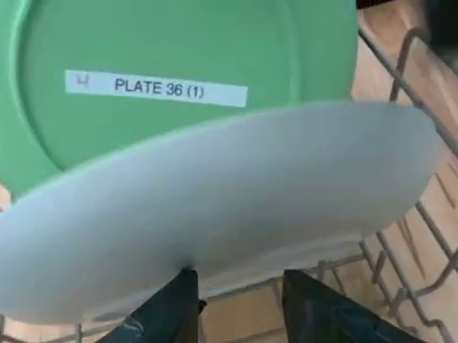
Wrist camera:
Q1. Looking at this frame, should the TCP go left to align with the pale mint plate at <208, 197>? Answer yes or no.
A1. yes

